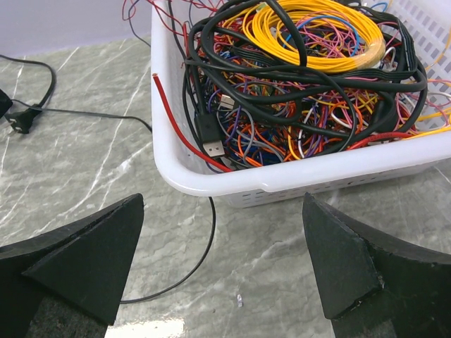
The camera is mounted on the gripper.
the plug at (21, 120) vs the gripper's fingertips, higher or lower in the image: Higher.
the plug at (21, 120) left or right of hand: Left.
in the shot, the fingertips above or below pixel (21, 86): Below.
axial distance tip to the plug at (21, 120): 18.3 centimetres.
